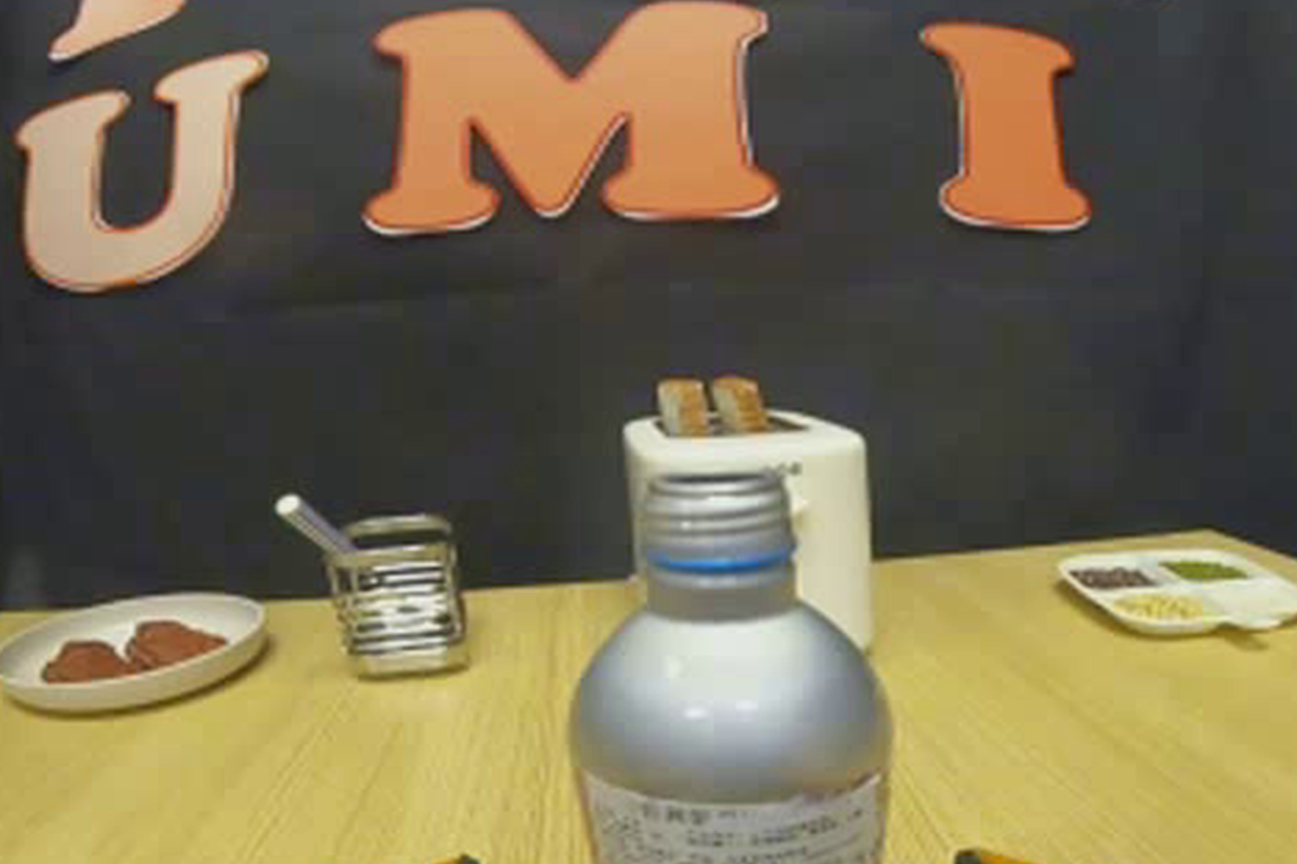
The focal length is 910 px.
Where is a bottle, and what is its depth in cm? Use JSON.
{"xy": [729, 745], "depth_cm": 16.3}
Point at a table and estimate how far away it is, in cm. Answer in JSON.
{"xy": [59, 829], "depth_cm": 31.7}
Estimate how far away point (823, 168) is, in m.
0.732
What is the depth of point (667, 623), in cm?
17.5
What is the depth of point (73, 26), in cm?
61.3
